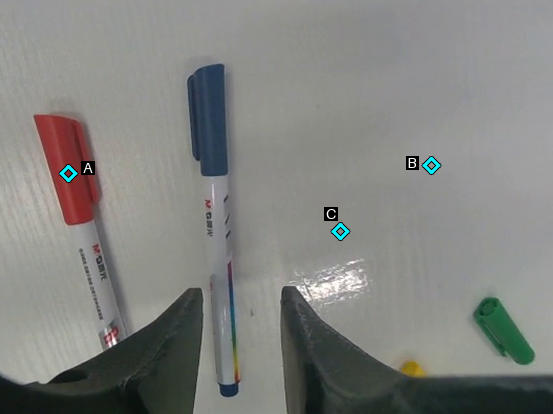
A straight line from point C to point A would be 11.4 cm long.
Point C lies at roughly 18.4 cm from the camera.
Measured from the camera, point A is 14.9 cm away.
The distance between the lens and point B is 18.7 cm.
